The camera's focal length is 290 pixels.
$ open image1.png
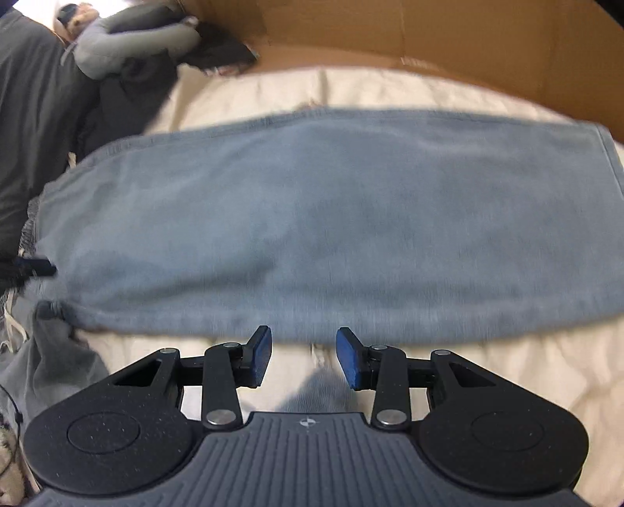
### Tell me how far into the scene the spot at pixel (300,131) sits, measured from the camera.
276 mm

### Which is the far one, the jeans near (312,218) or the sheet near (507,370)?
the jeans

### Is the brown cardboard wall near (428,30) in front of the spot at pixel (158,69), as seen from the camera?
yes

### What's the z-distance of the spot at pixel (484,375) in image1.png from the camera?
66 mm

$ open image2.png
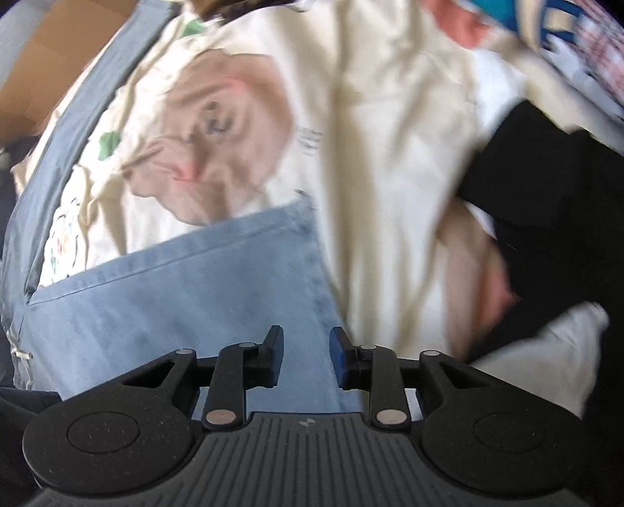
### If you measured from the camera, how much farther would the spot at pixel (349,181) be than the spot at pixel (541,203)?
70 mm

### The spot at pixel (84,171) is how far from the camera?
349 mm

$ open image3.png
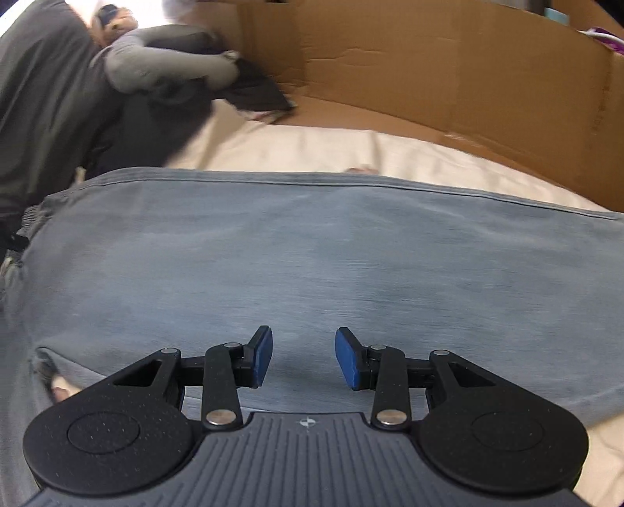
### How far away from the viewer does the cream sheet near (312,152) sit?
330 mm

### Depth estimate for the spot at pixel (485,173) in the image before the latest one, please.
159 mm

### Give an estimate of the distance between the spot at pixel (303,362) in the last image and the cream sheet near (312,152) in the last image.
247 mm

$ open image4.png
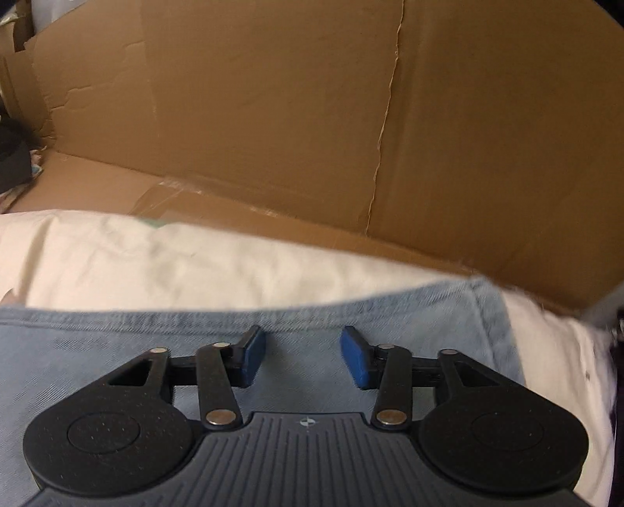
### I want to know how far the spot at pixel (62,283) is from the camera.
158 mm

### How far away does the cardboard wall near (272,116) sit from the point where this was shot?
164 mm

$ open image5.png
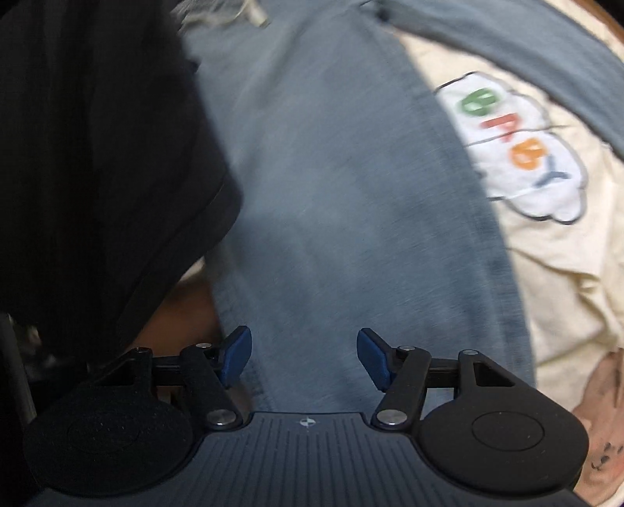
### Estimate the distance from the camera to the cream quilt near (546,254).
179 mm

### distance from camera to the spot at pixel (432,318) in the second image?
181 mm

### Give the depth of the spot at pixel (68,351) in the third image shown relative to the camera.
212 mm

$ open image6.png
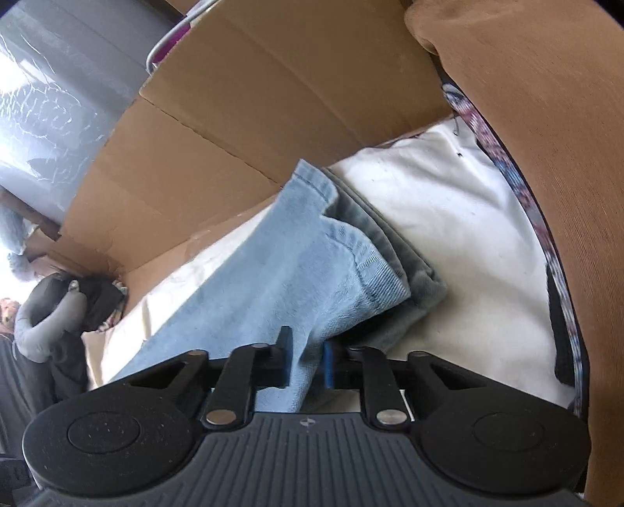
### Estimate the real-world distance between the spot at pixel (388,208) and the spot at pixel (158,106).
237 mm

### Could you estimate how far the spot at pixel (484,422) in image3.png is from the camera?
46 mm

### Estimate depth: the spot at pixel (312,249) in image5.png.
252 mm

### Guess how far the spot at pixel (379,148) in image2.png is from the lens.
191 mm

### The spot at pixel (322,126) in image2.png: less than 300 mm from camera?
yes

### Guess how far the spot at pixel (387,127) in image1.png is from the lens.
249 mm

